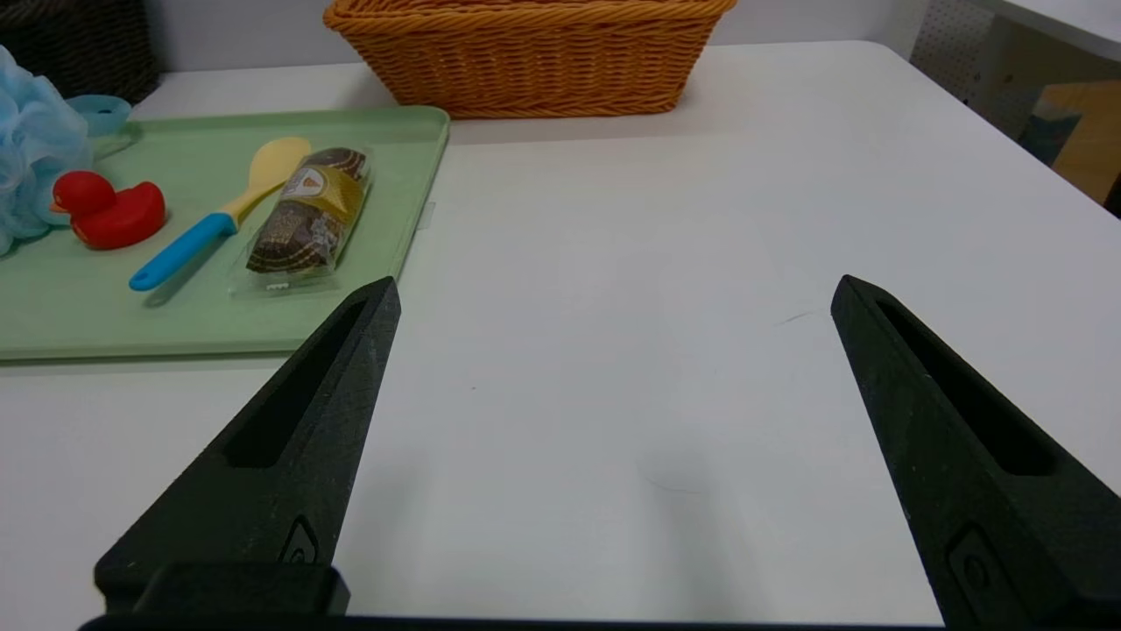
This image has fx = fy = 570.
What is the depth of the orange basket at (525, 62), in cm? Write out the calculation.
Physical size ≈ 24.4 cm
Edge pixels: (363, 60), (697, 60)
Apparent size = 697 - 363 = 334 px
Depth = focal length * physical size / apparent size = 570 * 24.4 / 334 = 41.6 cm
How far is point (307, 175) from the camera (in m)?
0.323
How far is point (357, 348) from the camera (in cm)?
9.7
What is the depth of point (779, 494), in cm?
20.3
